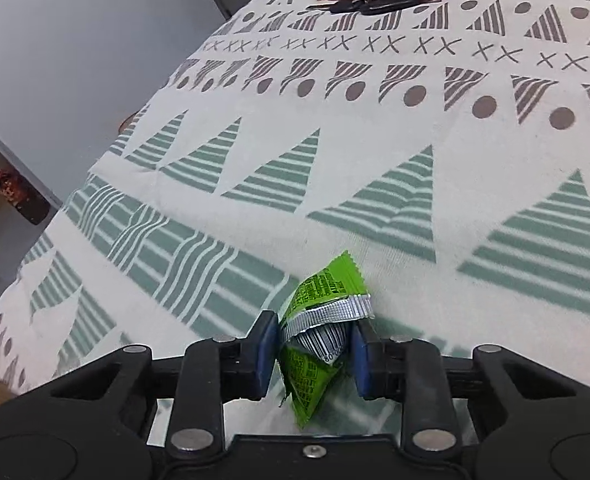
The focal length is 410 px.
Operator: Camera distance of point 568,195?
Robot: 149mm
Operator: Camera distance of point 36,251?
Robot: 357mm
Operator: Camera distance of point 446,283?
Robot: 158mm
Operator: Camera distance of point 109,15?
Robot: 1094mm
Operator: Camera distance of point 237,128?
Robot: 305mm
